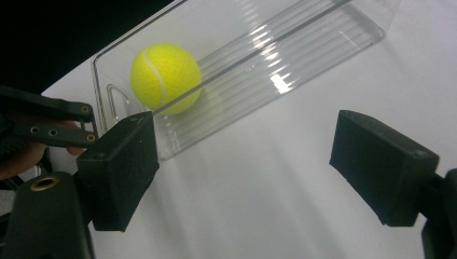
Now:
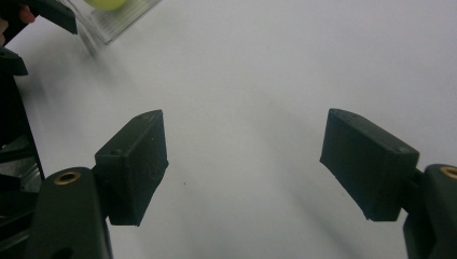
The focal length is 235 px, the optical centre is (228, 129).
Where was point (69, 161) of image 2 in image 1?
out of view
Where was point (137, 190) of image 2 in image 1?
on the gripper
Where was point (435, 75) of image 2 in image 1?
out of view
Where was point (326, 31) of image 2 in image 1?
out of view
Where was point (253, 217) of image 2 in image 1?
out of view
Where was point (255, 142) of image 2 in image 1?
out of view
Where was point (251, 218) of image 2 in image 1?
out of view
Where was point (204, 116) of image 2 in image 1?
out of view
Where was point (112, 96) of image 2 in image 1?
out of view
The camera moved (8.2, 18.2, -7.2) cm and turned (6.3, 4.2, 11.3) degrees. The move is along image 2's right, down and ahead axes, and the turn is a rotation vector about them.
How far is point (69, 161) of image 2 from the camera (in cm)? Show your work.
Same point in image 1: out of view, so can't triangulate
Estimated depth ≈ 23.8 cm
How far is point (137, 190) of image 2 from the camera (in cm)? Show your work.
Same point in image 1: it moves with the camera, so can't triangulate
Estimated depth ≈ 7.7 cm
